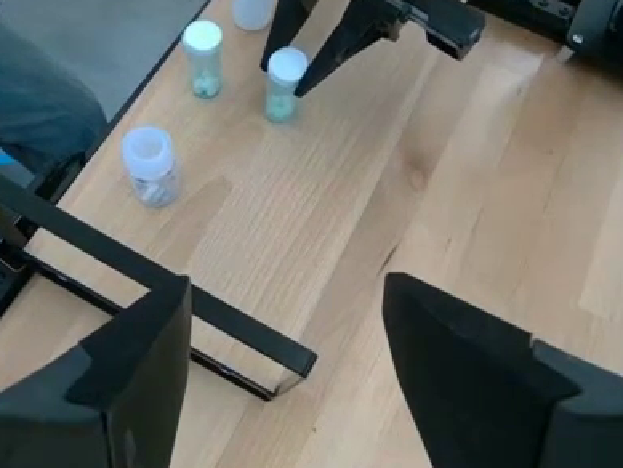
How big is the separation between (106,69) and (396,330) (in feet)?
4.90

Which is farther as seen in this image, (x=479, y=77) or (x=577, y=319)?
(x=479, y=77)

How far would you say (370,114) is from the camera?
418mm

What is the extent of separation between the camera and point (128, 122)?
385mm

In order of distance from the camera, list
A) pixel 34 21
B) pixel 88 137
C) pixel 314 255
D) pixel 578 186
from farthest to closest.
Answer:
1. pixel 34 21
2. pixel 88 137
3. pixel 578 186
4. pixel 314 255

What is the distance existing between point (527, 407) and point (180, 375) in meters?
0.05

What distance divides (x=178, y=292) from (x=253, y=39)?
382 millimetres

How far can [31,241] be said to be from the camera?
1.118ft

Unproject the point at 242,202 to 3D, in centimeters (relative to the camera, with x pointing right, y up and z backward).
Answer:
(-5.1, 2.3, -37.5)

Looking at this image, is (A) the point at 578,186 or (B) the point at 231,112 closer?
(B) the point at 231,112

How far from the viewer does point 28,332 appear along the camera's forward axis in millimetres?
363

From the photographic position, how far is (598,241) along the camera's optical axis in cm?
45.9

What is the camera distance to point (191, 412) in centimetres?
36.2

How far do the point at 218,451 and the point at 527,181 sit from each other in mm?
337

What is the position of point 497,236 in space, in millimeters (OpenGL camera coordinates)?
(151, -1, -446)

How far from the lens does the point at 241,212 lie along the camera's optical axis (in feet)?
1.22

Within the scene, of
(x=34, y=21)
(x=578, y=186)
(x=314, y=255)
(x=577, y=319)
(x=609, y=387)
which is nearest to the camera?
(x=609, y=387)

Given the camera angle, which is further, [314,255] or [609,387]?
[314,255]

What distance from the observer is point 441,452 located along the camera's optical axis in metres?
0.09

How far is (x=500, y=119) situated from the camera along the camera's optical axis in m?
0.49

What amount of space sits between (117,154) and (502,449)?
0.36m

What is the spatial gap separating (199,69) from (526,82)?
1.044 ft

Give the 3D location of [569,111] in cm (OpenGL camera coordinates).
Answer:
(23.8, 11.5, -50.4)
